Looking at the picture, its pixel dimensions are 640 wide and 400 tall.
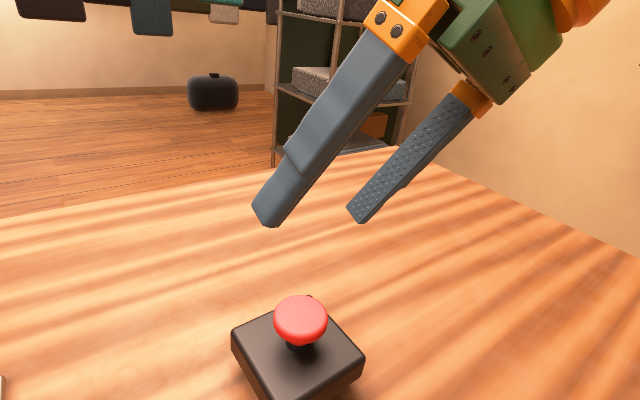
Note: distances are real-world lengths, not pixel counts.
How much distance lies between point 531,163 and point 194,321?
2.340 meters

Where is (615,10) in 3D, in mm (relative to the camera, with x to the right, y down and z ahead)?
(1469, -942, 1687)

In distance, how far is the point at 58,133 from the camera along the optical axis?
102.04 inches

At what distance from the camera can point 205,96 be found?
330.3 cm

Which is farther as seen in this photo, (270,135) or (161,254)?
(270,135)

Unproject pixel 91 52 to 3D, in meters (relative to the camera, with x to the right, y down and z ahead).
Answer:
(-2.239, -1.445, 3.324)

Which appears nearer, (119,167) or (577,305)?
(577,305)

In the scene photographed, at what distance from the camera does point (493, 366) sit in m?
0.353

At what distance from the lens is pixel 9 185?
1896 millimetres

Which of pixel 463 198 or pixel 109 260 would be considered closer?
pixel 109 260

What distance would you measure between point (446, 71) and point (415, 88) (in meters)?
0.290

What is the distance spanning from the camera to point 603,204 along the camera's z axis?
74.61 inches

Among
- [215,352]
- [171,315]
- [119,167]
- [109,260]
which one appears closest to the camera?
[215,352]

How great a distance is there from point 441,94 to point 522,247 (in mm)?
2237

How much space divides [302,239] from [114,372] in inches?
10.82

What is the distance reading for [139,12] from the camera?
2.046 m

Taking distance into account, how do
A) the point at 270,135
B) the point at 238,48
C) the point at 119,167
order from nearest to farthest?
the point at 119,167, the point at 270,135, the point at 238,48

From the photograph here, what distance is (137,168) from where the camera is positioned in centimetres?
224.4

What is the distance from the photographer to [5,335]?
322 mm

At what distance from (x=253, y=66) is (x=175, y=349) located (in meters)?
4.509

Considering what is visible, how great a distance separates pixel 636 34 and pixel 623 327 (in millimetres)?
1939

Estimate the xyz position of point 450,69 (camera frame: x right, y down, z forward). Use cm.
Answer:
(93.8, -93.8, 243.8)

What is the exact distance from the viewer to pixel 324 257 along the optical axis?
0.477 metres
